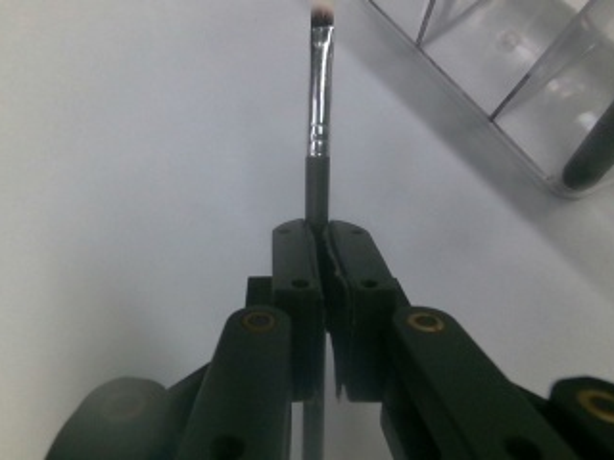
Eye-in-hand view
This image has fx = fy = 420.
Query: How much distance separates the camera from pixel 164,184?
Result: roughly 16.7 centimetres
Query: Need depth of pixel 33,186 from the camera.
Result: roughly 17.0 centimetres
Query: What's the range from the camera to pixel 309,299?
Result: roughly 7.5 centimetres
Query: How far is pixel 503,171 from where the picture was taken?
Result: roughly 16.0 centimetres
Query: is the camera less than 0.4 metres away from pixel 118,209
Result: yes
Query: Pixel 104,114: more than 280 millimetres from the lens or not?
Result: no
